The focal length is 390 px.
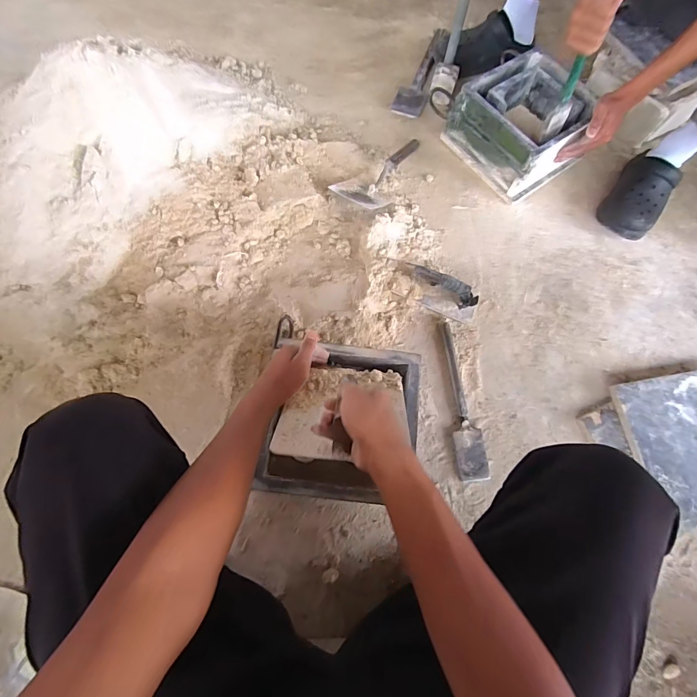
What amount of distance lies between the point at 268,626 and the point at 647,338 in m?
0.850

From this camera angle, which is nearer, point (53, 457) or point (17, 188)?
point (53, 457)

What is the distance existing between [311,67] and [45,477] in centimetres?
109.5

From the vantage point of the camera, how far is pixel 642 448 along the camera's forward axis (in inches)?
27.44

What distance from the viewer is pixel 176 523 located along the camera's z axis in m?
0.324

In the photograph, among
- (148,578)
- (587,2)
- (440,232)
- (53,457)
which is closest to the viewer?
(148,578)

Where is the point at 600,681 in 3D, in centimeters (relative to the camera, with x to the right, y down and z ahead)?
(20.9, 27.6, 32.3)

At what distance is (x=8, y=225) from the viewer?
0.658m

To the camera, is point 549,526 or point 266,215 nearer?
point 549,526

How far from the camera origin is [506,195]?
856mm

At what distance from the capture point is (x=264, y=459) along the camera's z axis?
1.892ft

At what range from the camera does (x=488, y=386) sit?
0.757m

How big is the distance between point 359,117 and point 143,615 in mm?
1041

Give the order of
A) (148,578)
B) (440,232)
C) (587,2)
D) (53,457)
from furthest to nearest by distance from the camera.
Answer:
(440,232) > (587,2) > (53,457) > (148,578)

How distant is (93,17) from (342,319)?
1.072 m

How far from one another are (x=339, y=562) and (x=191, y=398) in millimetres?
389

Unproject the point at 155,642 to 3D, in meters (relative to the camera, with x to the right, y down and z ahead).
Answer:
(-0.127, 0.193, 0.256)

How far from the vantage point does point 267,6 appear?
1053 mm

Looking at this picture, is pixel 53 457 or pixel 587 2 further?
pixel 587 2

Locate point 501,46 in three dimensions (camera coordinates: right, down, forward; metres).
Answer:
(0.372, -0.732, 0.944)

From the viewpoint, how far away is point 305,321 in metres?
0.769

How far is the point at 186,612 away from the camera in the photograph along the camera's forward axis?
0.287m

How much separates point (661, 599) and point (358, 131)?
1.117 meters
